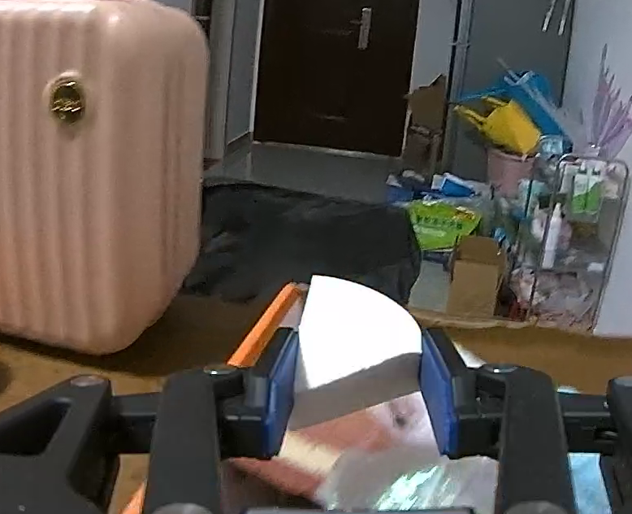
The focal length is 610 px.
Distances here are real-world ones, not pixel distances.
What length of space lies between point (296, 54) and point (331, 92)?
1.328ft

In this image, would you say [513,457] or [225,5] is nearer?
[513,457]

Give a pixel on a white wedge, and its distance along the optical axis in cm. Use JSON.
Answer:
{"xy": [353, 342], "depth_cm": 14.7}

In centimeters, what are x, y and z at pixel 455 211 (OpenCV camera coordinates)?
(59.5, -19.3, 255.2)

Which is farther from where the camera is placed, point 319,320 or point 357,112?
point 357,112

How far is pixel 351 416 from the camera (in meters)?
0.24

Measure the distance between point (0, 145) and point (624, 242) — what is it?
186.6cm

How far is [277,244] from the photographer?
47.63 inches

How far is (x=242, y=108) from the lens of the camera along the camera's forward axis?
4594 millimetres

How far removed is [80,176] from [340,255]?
856 millimetres

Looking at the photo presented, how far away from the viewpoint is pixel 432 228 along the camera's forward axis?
2.52m

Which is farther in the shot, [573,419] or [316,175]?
[316,175]

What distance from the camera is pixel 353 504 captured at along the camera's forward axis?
17.5 cm

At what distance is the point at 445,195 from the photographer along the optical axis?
2.75 metres

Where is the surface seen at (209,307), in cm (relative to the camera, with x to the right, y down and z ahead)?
(-8.8, 4.3, 50.1)

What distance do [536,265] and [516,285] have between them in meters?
0.16

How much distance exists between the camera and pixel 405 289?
1.14 m

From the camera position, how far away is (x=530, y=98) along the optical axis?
2266mm
